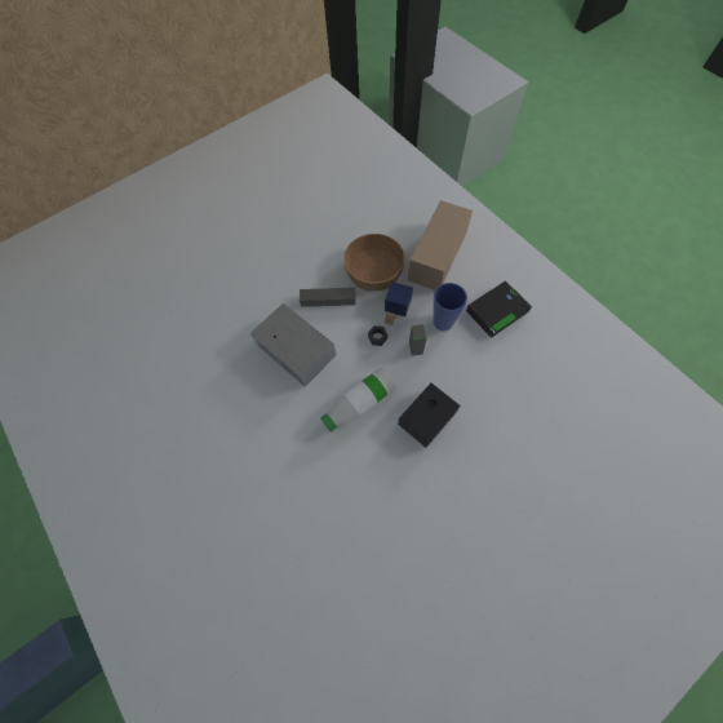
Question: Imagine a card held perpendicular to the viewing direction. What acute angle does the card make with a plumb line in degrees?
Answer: 66

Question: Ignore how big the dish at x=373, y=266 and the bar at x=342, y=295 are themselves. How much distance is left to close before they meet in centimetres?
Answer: 1.0

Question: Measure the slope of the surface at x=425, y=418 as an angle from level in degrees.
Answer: 0

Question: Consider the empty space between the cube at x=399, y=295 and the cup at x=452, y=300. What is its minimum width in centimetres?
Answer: 4.6

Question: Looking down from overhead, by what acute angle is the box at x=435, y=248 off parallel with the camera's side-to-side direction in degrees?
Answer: 65

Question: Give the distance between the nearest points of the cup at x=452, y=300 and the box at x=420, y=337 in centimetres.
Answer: 3.3

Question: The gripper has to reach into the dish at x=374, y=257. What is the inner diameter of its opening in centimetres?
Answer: 11.4

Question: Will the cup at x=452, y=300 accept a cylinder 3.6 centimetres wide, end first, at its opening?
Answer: Yes

